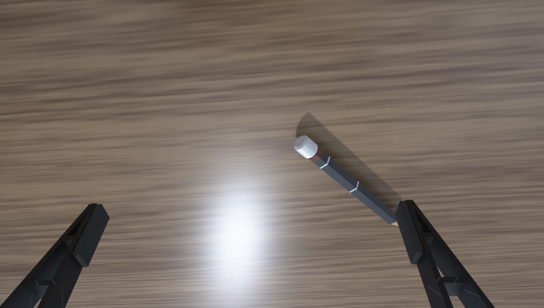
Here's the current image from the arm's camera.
**How far does pixel (305,219) sit from the pencil at pixel (343,178)? (Unit: millimeters) A rough figure will do.**
54 mm

**How far does pixel (247,149) sit from pixel (223,240)? (Unit: millimeters) A rough figure will do.**
93 mm

**How far does pixel (480,253) sit from pixel (207,4)? (Unit: millimeters) A rough figure will do.**
263 mm

**How far does pixel (136,17) sit from pixel (246,119)? (Unit: millimeters) A rough figure will do.**
67 mm

